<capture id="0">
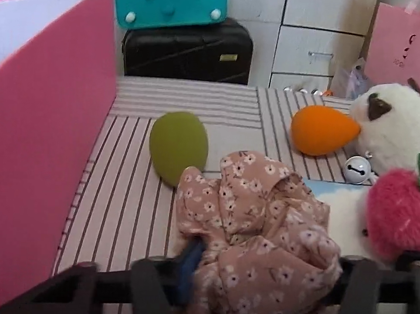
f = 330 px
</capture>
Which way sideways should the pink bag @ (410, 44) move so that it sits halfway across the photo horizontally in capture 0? left
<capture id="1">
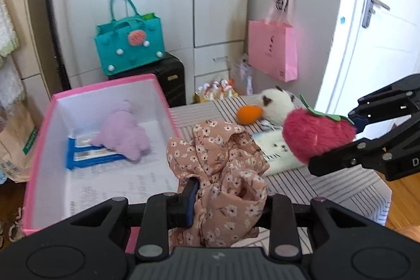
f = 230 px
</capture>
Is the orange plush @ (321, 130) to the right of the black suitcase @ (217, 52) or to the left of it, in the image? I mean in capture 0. right
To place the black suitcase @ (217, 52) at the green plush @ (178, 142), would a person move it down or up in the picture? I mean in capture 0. down
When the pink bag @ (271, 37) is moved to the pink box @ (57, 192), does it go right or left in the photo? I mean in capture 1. left
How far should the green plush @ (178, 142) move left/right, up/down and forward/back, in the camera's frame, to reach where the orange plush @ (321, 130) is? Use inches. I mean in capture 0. 3.7 right; 0.5 up; 1.5 forward
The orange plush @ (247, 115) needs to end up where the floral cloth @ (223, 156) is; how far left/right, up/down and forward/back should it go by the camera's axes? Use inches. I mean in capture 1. 2.2 left; 1.7 down; 12.2 back
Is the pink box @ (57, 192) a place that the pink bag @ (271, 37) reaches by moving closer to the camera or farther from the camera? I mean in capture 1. closer
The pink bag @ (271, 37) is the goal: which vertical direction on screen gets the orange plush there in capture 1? up
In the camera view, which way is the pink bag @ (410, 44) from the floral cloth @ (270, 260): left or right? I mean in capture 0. right
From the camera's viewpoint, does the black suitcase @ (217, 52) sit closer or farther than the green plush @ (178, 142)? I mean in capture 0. farther
